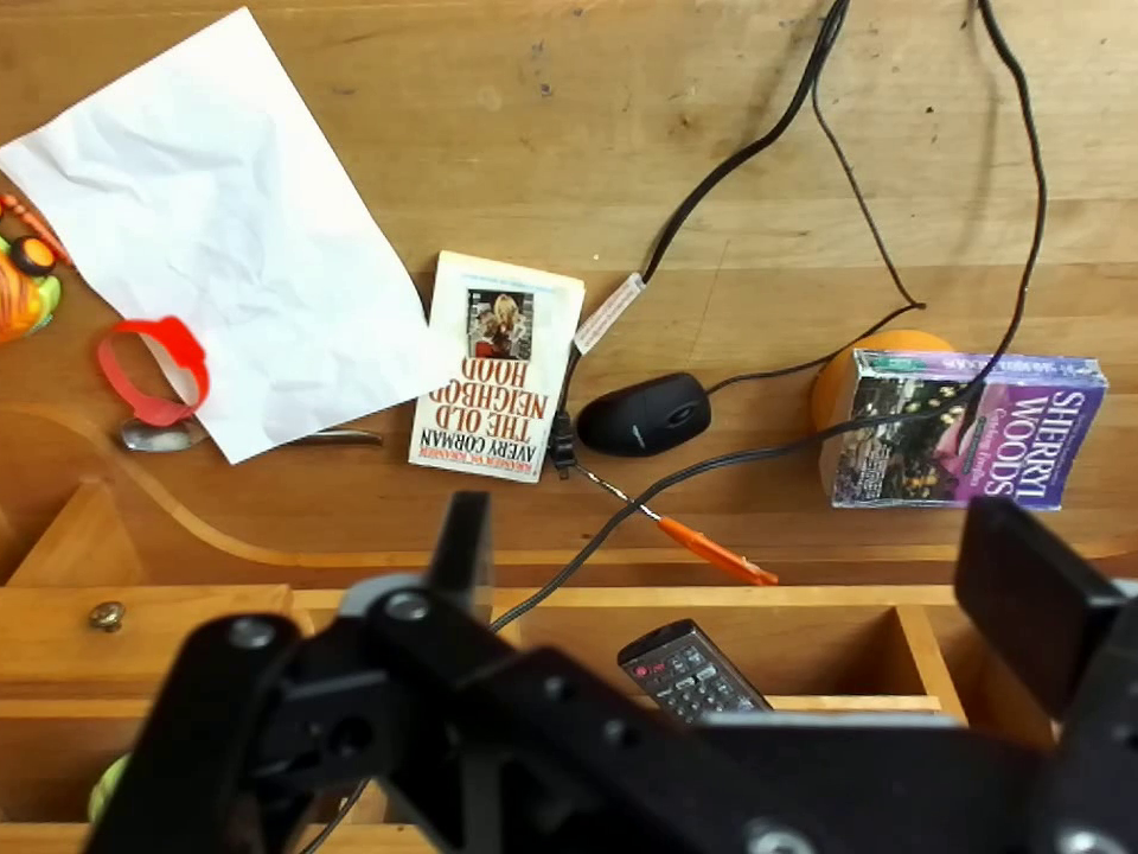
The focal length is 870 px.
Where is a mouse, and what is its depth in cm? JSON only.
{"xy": [649, 416], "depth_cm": 66.3}
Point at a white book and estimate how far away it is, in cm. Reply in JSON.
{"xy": [506, 306], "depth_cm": 62.8}
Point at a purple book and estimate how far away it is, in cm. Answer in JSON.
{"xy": [996, 446], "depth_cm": 60.1}
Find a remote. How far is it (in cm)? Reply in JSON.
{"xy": [675, 662], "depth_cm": 47.8}
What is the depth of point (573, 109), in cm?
55.6
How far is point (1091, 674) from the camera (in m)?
0.095
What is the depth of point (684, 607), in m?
0.593
